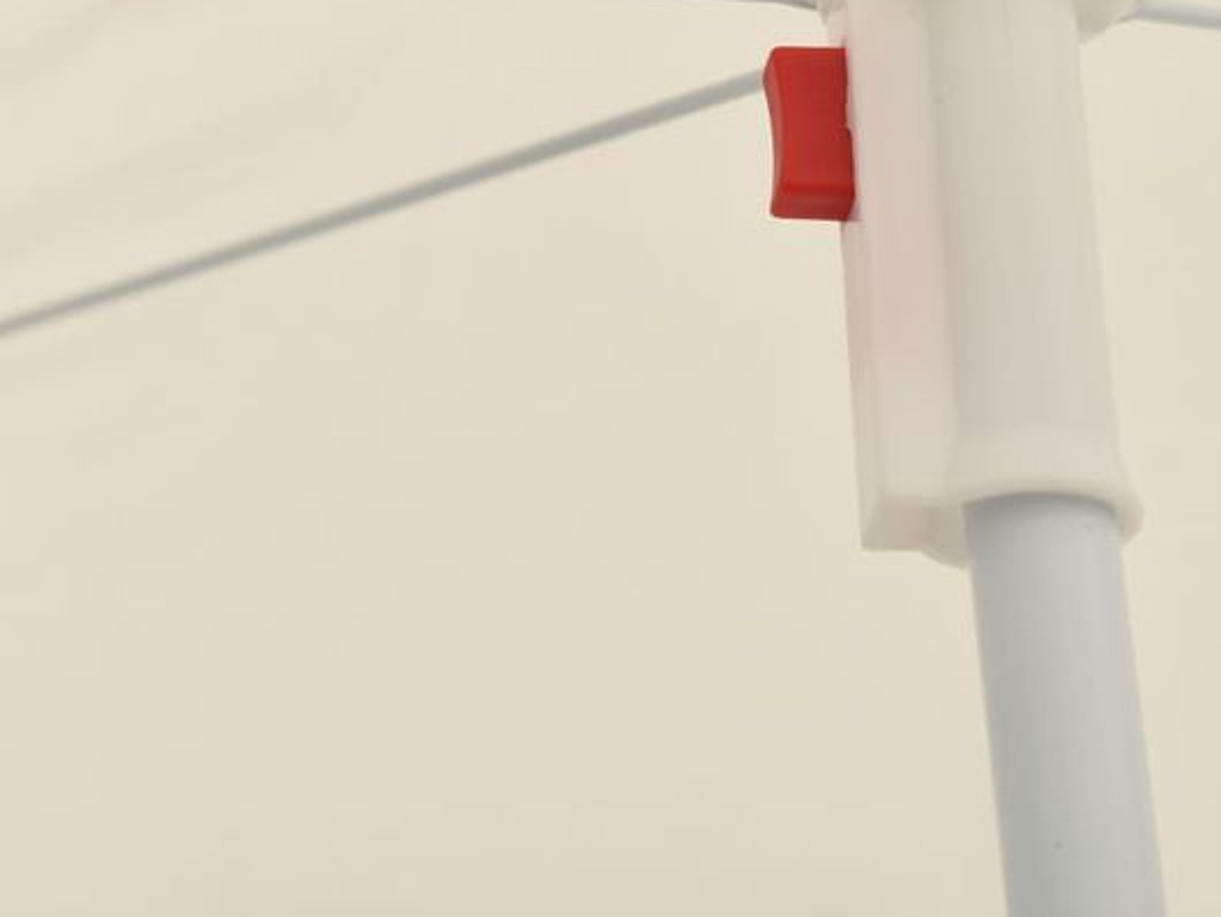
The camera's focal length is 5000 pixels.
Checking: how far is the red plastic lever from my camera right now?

74.1 centimetres.

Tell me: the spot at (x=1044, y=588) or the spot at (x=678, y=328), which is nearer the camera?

The spot at (x=1044, y=588).

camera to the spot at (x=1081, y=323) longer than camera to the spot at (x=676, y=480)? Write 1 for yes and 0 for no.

0

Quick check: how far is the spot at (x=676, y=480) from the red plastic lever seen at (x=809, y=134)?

22.6 centimetres.

